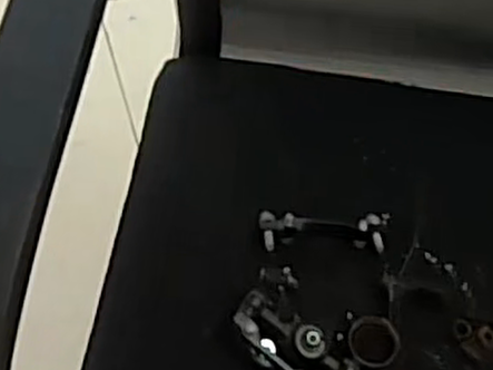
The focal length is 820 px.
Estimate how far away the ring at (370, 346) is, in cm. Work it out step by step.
Endpoints: (374, 316), (374, 369)
True size ~ 3.4 cm
Apparent size = 369 - 316 = 53 px
Distance = focal length * true size / apparent size = 820 * 3.4 / 53 = 52.6 cm
